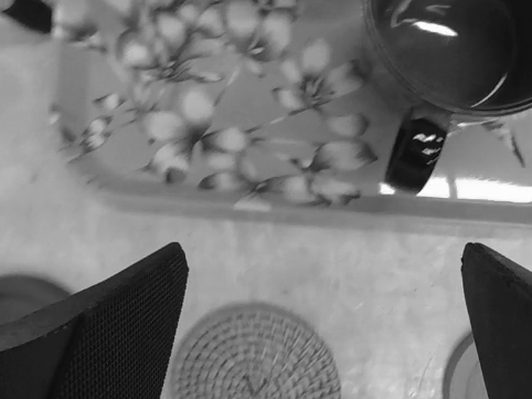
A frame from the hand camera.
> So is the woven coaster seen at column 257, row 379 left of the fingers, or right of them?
left
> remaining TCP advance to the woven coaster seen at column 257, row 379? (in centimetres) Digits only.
1.3
